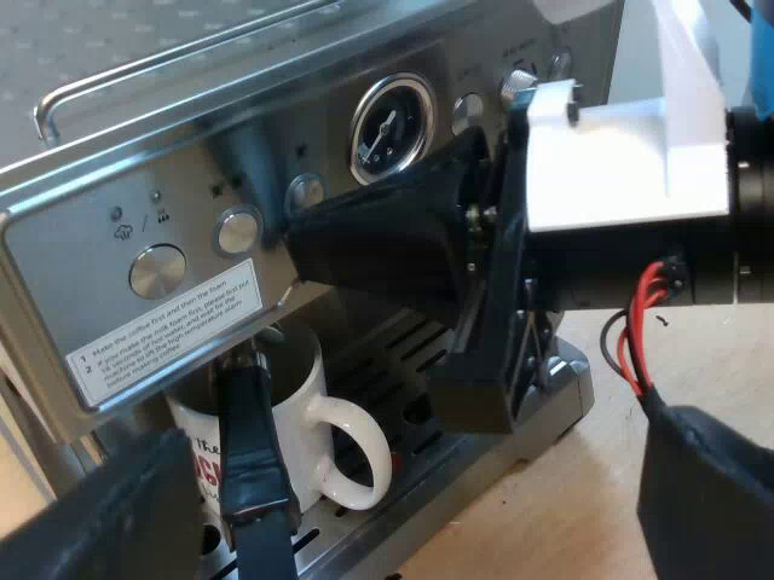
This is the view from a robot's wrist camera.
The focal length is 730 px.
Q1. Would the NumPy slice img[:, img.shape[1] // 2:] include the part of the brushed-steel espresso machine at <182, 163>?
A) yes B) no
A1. B) no

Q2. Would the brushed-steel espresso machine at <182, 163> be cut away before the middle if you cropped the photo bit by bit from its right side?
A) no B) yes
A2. A) no

